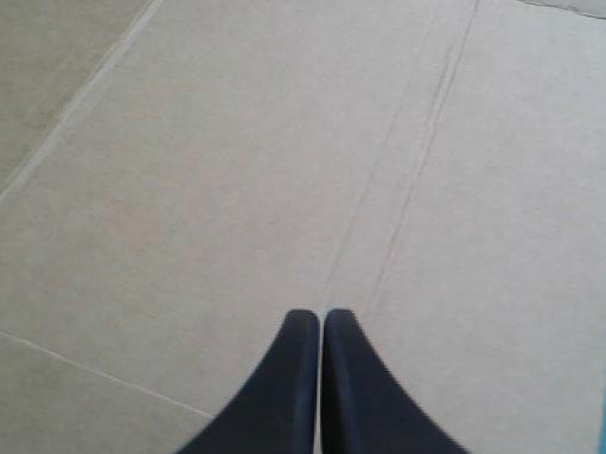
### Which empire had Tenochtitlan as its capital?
The Aztec Empire

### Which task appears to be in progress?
Unclear; no object is being held

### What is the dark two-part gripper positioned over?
The dark gripper is positioned over a broad, pale, flat surface.

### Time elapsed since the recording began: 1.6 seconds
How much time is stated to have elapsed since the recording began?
The stated elapsed time is 1.6 seconds.

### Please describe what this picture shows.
The picture shows a pale greyish surface crossed by faint lines, with two dark gripper fingers at the bottom and a small patch of blue at the right edge.

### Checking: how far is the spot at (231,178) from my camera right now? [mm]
284 millimetres.

